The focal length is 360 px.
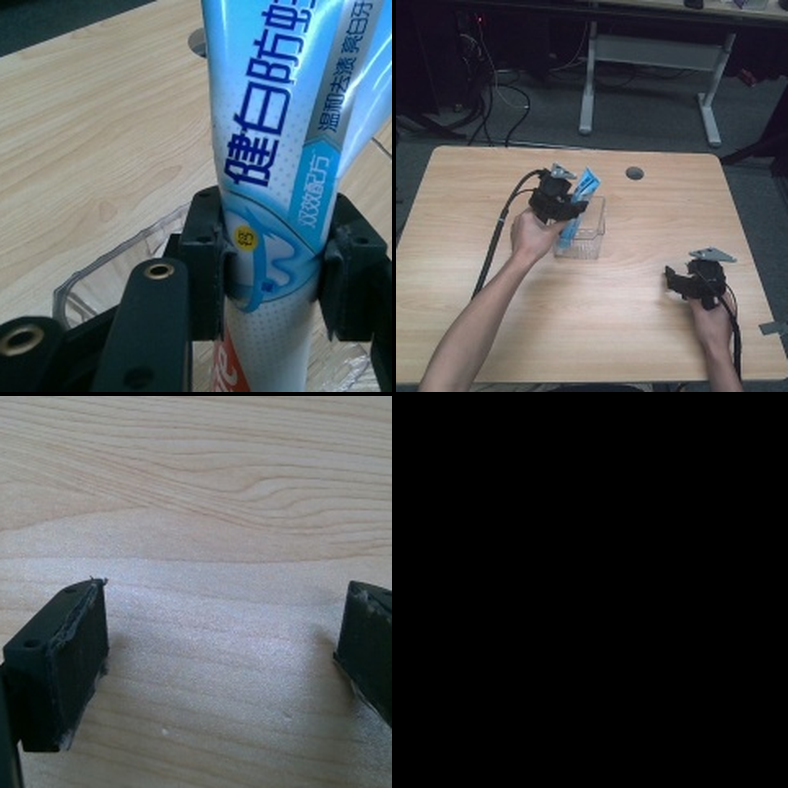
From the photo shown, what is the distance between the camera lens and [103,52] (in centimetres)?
31.2

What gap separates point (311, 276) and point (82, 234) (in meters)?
0.172

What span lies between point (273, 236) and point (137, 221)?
15.8cm

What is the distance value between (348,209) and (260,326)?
38mm

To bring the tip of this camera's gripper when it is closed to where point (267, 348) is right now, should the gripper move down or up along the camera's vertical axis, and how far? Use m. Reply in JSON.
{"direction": "down", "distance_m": 0.030}

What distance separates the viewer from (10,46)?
4.197 feet

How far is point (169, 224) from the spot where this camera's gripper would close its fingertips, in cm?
12.0

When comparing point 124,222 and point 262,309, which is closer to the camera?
point 262,309

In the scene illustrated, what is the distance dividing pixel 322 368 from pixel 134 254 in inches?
4.83

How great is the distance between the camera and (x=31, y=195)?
238 millimetres

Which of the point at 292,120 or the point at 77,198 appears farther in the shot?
the point at 77,198

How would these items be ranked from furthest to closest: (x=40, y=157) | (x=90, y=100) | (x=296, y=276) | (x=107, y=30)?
(x=107, y=30)
(x=90, y=100)
(x=40, y=157)
(x=296, y=276)

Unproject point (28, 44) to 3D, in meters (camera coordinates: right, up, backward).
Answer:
(-0.575, 0.523, -1.284)

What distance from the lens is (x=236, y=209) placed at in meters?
0.081

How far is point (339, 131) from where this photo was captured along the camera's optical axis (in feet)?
0.241

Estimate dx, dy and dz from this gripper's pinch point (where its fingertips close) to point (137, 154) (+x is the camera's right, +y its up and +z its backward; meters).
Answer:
(-0.061, 0.037, -0.144)

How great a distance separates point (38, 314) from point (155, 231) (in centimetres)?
7.7

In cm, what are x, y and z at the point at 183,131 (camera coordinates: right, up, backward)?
(-0.9, 4.8, -26.8)

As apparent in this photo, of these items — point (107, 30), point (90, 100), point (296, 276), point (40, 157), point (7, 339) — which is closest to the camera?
point (7, 339)

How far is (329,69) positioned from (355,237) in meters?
0.037

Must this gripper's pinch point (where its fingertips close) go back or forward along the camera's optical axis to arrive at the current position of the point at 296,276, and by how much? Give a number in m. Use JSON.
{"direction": "back", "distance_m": 0.031}

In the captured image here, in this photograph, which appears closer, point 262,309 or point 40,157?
point 262,309

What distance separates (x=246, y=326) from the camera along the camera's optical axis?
85 millimetres

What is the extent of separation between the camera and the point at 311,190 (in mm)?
77

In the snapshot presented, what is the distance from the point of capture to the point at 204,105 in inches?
11.11

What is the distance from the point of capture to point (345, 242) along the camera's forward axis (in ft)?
0.250

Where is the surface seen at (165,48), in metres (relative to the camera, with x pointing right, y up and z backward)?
(-0.026, 0.131, -0.317)
